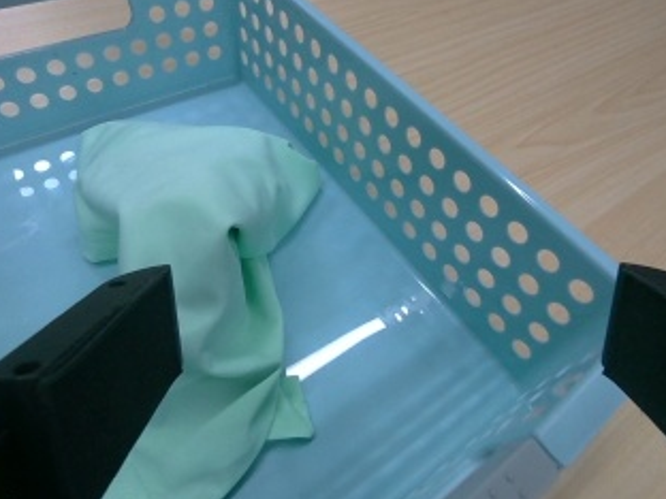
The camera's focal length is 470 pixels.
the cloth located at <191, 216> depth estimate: 16.5 centimetres
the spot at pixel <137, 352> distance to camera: 7.9 centimetres
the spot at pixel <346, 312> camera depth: 22.2 centimetres
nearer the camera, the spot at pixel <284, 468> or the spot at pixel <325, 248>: the spot at pixel <284, 468>
